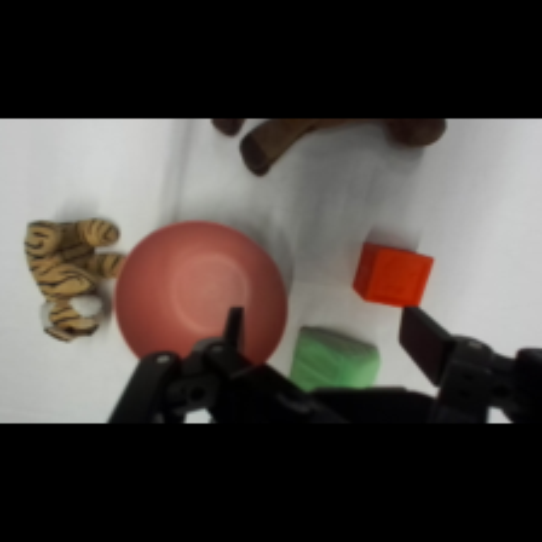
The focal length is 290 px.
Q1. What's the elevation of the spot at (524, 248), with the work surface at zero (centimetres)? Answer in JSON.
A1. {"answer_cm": 0.0}

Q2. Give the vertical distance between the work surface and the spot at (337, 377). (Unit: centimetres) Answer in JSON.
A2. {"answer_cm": 5.3}

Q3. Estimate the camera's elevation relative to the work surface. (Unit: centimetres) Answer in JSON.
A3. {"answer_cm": 34.3}

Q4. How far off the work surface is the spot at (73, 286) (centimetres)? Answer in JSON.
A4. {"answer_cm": 6.3}

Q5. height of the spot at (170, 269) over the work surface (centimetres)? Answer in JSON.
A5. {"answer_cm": 1.8}

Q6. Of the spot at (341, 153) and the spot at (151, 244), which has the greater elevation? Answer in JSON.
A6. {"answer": "spot at (151, 244)"}

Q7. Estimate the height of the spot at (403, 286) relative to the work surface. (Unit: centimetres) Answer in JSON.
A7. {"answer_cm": 5.1}

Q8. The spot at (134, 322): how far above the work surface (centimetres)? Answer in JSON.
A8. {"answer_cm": 5.0}

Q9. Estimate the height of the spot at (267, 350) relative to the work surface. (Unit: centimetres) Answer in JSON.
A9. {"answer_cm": 5.6}

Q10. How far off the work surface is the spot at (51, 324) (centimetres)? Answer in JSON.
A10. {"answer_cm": 5.2}

